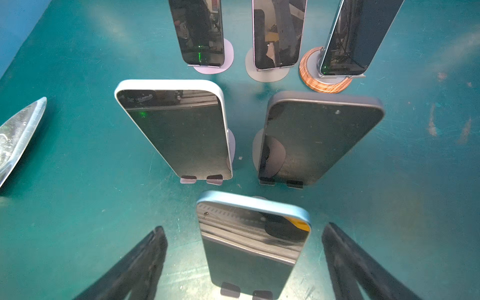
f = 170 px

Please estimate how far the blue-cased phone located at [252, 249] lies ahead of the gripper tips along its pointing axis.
1.3 centimetres
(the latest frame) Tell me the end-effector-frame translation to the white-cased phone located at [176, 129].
left by 5.0 centimetres, up by 3.2 centimetres, forward by 6.3 centimetres
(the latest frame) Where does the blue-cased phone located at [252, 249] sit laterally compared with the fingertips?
right by 0.9 centimetres
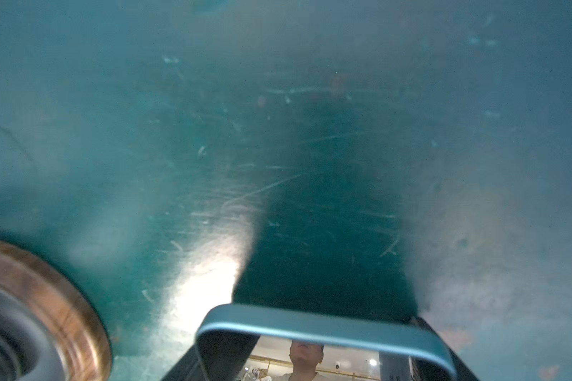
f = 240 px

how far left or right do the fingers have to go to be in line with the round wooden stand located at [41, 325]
left by 11.1 centimetres
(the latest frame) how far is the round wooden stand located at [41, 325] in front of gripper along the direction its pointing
0.6 centimetres
